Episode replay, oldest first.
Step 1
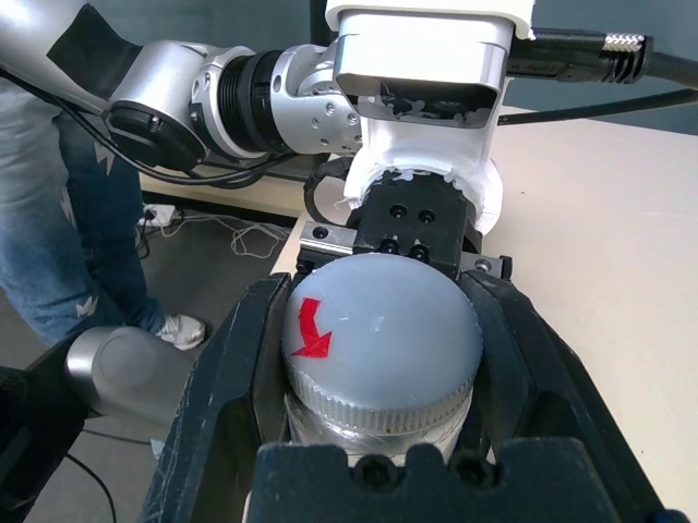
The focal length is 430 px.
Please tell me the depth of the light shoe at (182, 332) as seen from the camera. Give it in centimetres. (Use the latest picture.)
The camera sees the light shoe at (182, 332) at a depth of 120.4 cm.
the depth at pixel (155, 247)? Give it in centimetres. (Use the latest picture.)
Measured from the camera, pixel (155, 247) is 145.1 cm away.
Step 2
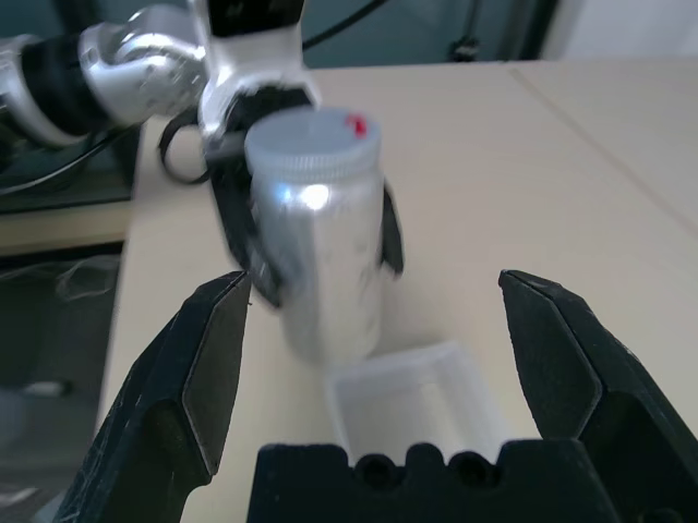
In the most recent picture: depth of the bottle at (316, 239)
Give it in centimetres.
The camera sees the bottle at (316, 239) at a depth of 16.7 cm.
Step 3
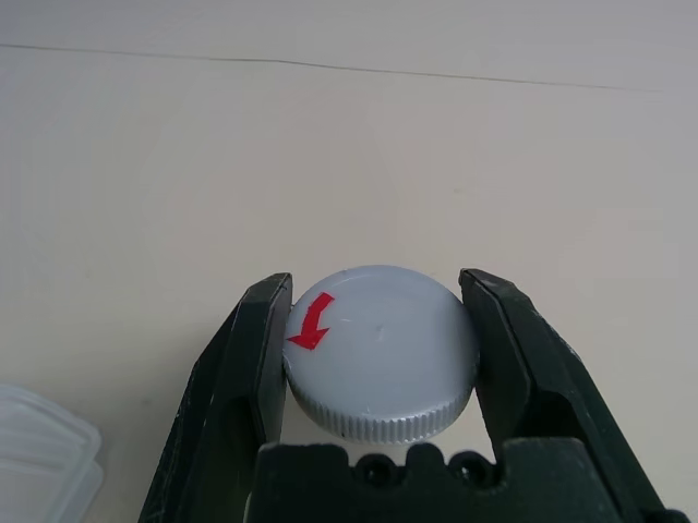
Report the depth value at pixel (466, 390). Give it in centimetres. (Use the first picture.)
The scene depth at pixel (466, 390) is 9.9 cm.
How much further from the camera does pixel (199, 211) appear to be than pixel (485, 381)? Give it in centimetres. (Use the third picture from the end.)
Along the optical axis, pixel (199, 211) is offset behind pixel (485, 381) by 146.5 cm.
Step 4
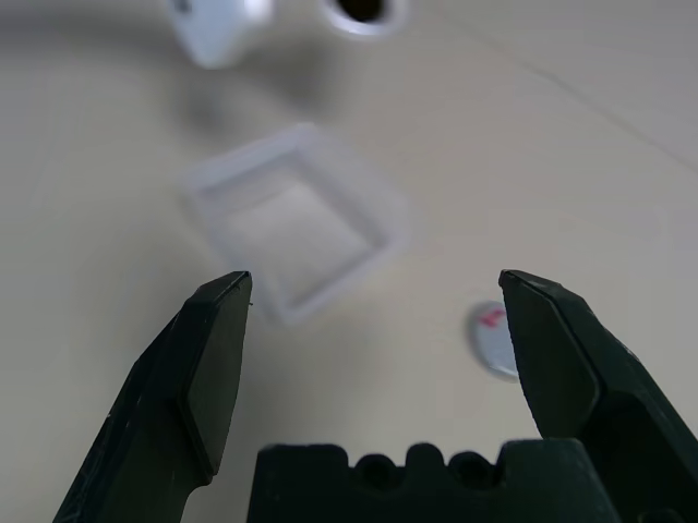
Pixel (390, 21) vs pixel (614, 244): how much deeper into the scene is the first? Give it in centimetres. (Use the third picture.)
From the camera, pixel (390, 21) is more distant than pixel (614, 244) by 21.4 cm.
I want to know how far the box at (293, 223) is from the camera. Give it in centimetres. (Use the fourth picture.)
The camera sees the box at (293, 223) at a depth of 30.9 cm.
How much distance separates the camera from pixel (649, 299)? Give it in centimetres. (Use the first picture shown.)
From the lens, pixel (649, 299) is about 38.4 cm away.
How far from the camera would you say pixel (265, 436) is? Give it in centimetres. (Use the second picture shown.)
Measured from the camera, pixel (265, 436) is 29.1 cm away.
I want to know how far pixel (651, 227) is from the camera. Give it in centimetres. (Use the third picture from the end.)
The estimated depth of pixel (651, 227) from the camera is 45.7 cm.
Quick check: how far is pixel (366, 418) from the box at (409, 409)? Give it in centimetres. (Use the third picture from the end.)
In the real scene, pixel (366, 418) and the box at (409, 409) are separated by 3.2 cm, point to point.
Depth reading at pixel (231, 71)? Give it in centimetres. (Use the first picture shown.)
In camera coordinates, pixel (231, 71) has a depth of 25.8 cm.
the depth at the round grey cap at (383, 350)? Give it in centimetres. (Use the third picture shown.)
The round grey cap at (383, 350) sits 10.5 cm from the camera.
